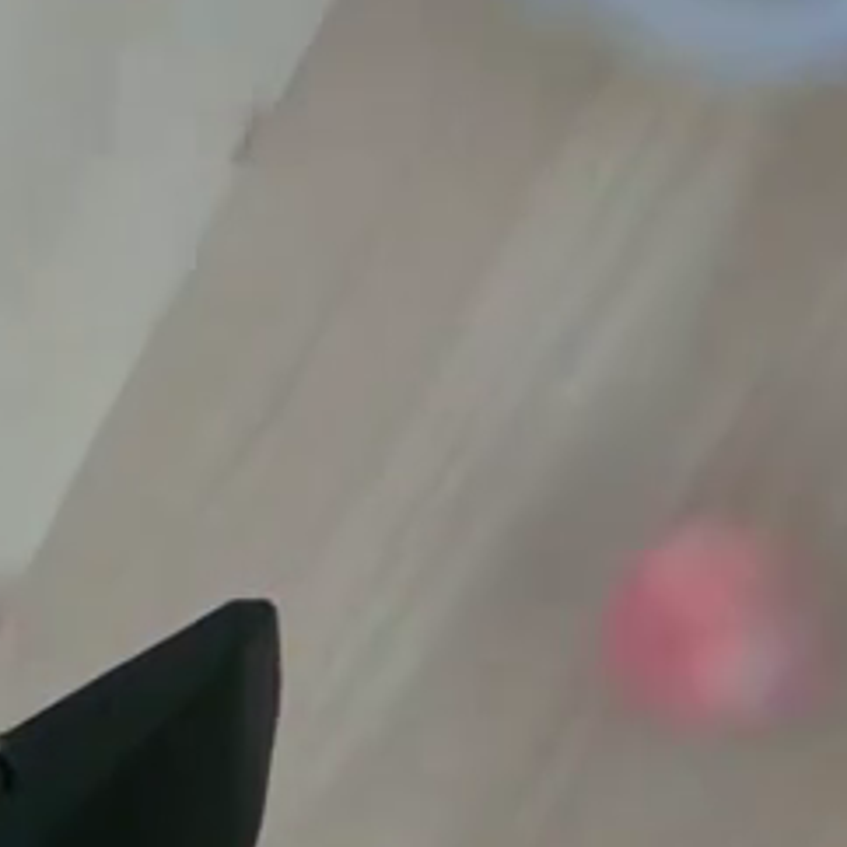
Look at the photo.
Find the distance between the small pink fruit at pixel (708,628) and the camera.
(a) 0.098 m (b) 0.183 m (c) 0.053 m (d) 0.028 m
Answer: (b)
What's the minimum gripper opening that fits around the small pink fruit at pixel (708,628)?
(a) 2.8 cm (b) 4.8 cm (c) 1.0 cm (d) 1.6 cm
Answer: (a)
